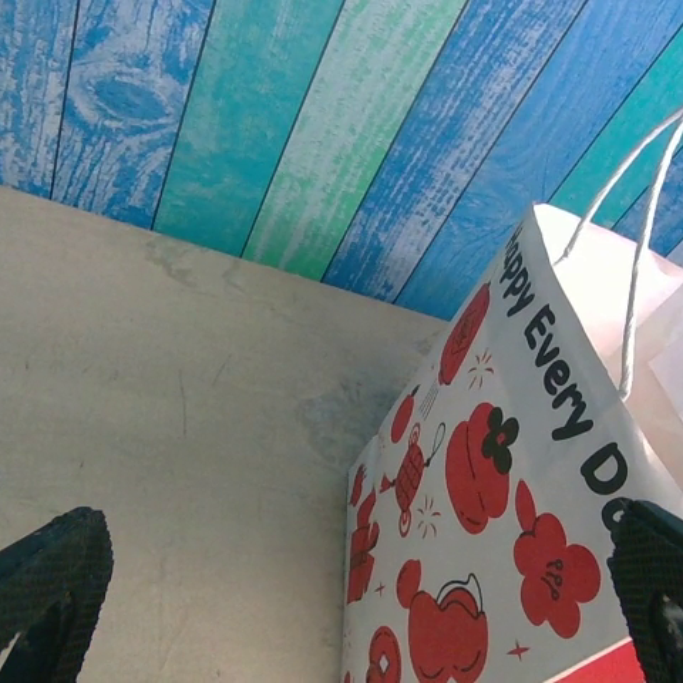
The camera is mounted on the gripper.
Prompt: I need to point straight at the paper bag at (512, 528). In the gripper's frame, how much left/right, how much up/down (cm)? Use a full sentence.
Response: The alignment correction needed for the paper bag at (512, 528) in the gripper frame is 6.0 centimetres right and 9.1 centimetres down.

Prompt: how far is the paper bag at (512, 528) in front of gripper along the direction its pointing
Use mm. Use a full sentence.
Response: In the gripper's forward direction, the gap from the tips to the paper bag at (512, 528) measures 91 millimetres.

